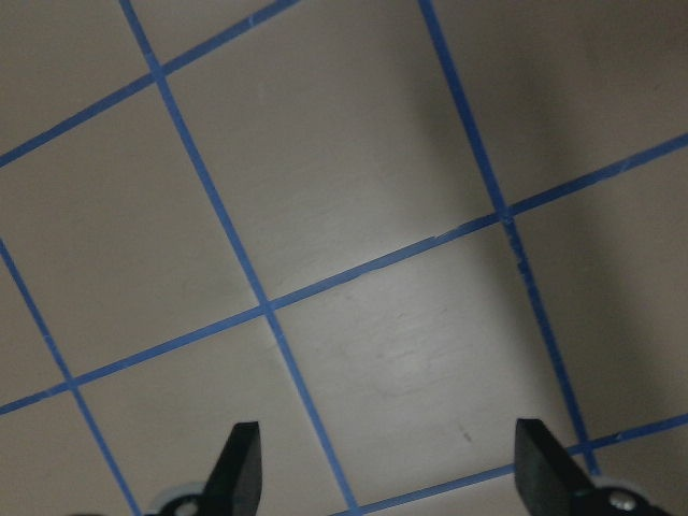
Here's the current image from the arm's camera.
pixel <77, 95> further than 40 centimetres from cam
yes
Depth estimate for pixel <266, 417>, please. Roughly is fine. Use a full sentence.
From the viewpoint of this photo, pixel <266, 417> is 53 centimetres away.
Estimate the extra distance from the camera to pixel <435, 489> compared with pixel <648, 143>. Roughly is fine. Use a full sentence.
How much farther pixel <435, 489> is than pixel <648, 143> from the camera: 7 centimetres.
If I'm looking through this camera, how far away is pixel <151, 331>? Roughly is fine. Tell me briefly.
Pixel <151, 331> has a depth from the camera of 52 centimetres.
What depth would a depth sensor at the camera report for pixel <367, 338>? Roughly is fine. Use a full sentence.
From the look of it, pixel <367, 338> is 50 centimetres from the camera.
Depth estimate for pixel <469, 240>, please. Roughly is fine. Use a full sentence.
The estimated depth of pixel <469, 240> from the camera is 48 centimetres.
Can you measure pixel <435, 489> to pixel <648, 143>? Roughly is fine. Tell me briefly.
The distance of pixel <435, 489> from pixel <648, 143> is about 39 centimetres.
